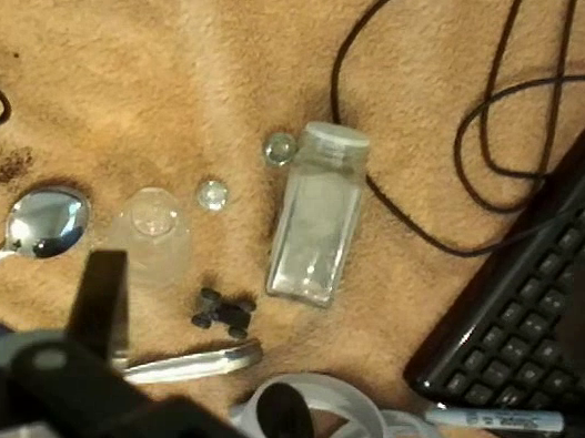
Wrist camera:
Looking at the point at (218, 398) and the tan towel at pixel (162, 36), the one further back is the point at (218, 398).
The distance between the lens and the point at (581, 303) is 16.2cm.
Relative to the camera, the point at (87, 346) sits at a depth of 12.0cm.
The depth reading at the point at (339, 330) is 54.1cm.
